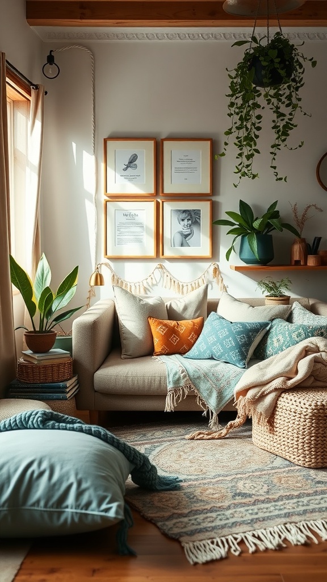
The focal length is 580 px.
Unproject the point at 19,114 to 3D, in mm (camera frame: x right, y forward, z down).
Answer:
(-990, 4008, -1212)

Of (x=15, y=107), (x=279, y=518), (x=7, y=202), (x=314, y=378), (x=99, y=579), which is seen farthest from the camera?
(x=15, y=107)

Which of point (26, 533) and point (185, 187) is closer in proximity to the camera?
point (26, 533)

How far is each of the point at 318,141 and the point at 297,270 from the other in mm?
948

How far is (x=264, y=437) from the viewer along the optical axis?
9.59 ft

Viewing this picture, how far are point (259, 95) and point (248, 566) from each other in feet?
8.50

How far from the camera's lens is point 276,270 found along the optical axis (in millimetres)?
4336

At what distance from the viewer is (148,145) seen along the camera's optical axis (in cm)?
423

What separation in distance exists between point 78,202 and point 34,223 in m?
0.48

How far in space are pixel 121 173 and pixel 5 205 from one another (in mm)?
1184

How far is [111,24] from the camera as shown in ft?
13.1

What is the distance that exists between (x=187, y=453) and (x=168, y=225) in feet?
6.16

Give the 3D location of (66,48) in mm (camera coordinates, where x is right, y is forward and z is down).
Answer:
(-698, 4176, -1735)

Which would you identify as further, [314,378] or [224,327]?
[224,327]

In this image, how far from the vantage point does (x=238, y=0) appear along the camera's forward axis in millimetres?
2787

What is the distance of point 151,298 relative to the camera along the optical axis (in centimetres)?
395

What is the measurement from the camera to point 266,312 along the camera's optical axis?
367 cm

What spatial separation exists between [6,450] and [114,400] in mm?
1272

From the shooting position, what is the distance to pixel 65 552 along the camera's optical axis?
197cm

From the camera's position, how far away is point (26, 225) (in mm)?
3980

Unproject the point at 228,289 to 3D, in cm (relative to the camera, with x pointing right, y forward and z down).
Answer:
(48, 434, -1)

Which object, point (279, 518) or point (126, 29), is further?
point (126, 29)

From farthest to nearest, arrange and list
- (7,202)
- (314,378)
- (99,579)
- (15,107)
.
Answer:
(15,107) > (7,202) > (314,378) > (99,579)
